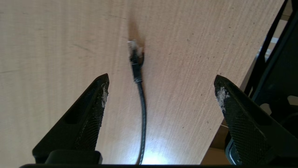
Prompt: What is the distance between the camera and point (16, 16)?
Response: 14.1 centimetres.

Prompt: What is the distance between the camera and point (272, 49)?
Response: 16.3 centimetres.

Prompt: What is the distance between the camera and point (135, 95)?
Response: 18.0 centimetres.

Prompt: What is the distance between the camera and point (24, 144)?
Response: 21.7 centimetres.

Prompt: What is the distance between the camera and point (51, 18)?
Response: 14.1 centimetres.

Prompt: What is the distance between the camera and point (198, 128)?
Response: 20.2 centimetres.

Prompt: From the camera, how far is point (235, 106)?
Response: 9.1 centimetres.

